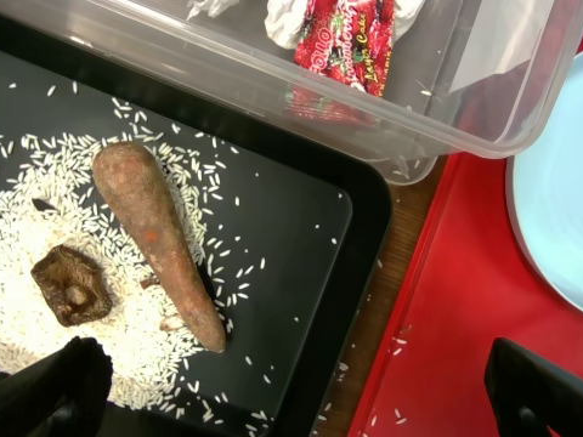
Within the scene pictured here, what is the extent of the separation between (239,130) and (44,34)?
0.332ft

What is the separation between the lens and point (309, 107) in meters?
0.171

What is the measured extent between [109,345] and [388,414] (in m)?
0.174

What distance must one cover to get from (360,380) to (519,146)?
16.9 cm

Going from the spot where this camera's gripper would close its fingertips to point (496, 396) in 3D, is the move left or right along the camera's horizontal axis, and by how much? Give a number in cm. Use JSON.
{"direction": "right", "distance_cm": 4.7}

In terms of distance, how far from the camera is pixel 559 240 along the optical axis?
25.5cm

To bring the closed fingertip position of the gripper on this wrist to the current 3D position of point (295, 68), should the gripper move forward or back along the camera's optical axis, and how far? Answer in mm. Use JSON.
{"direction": "forward", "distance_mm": 45}

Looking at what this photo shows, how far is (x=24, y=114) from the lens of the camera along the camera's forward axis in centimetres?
22.0

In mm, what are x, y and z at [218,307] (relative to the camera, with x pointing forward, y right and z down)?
(233, -43, 53)

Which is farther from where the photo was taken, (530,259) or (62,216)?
(530,259)

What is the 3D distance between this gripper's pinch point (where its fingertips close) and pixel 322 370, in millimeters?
130

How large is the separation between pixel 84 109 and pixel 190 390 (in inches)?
6.80

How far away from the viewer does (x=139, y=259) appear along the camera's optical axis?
227mm

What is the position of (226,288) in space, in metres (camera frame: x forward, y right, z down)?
(0.234, -0.038, 0.041)

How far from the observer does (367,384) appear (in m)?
0.245

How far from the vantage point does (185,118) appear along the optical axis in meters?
0.226

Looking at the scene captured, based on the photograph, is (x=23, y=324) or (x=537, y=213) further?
(x=537, y=213)

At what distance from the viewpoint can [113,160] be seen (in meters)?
0.197

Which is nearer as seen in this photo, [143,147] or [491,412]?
[143,147]

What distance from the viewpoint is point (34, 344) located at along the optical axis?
0.723 ft

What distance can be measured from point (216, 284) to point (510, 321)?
0.631 feet

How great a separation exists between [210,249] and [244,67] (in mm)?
118

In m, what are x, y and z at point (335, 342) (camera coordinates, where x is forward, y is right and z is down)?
(0.213, 0.024, 0.068)

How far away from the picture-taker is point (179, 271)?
209 millimetres

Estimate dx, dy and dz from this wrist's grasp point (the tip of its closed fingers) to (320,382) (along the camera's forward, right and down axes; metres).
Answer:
(0.116, 0.015, 0.054)
